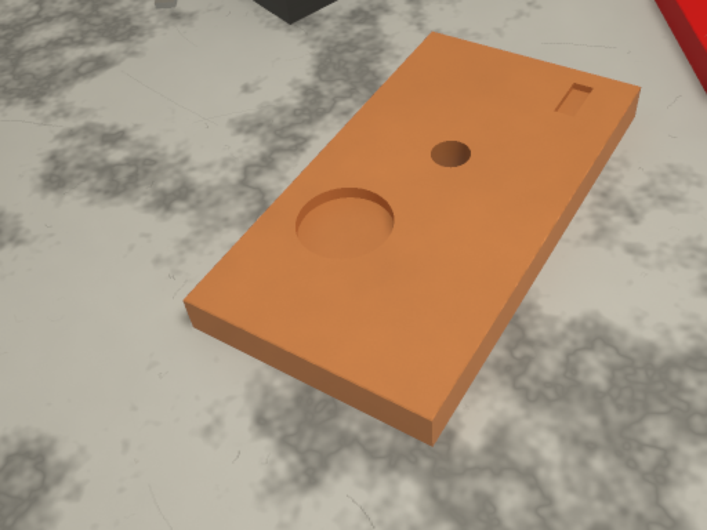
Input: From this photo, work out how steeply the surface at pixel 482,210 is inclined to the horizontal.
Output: 0°
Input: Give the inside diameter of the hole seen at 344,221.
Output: 0.041 m
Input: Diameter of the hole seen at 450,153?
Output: 0.018 m
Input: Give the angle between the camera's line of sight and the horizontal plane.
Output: 48°
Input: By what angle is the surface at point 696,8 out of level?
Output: 0°
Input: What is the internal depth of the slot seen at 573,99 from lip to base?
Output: 0.004 m
